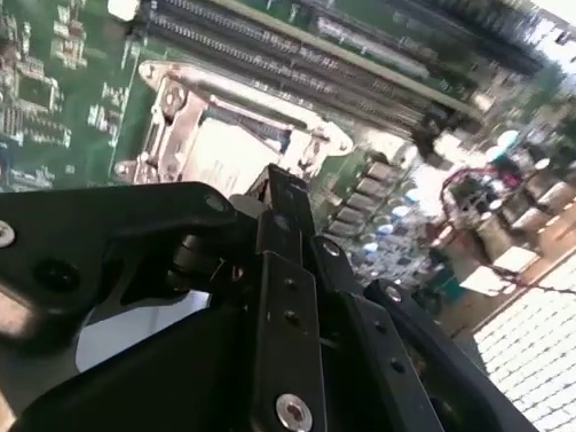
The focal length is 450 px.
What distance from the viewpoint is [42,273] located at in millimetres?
68

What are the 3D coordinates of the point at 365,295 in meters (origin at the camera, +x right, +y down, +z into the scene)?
(0.020, 0.020, 0.116)

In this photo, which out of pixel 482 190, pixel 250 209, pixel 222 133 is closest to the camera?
pixel 250 209

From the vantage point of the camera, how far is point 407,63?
174 millimetres

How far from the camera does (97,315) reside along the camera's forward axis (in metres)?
0.090

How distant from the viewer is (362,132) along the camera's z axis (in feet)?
0.704

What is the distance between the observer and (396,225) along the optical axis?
0.255m

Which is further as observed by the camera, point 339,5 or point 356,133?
point 356,133

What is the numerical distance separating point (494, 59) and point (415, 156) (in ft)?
0.185

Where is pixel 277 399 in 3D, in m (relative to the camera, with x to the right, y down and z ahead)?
(-0.001, 0.026, 0.063)

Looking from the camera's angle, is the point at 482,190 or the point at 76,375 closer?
the point at 76,375

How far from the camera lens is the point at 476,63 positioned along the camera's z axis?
7.61 inches

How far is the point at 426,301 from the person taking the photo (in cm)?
28.6

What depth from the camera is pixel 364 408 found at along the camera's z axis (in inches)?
2.92

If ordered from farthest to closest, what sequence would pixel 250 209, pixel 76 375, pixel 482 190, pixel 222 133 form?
pixel 482 190, pixel 222 133, pixel 250 209, pixel 76 375

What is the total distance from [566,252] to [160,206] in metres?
0.208

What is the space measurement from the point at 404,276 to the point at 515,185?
88mm

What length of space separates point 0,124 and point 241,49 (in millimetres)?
121

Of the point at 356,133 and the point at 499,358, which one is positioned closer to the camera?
the point at 356,133

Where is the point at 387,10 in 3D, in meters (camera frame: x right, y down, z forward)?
(0.038, -0.079, 0.175)

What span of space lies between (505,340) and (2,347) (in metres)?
0.242

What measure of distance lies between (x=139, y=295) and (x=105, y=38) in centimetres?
12.9

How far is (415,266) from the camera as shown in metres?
0.279
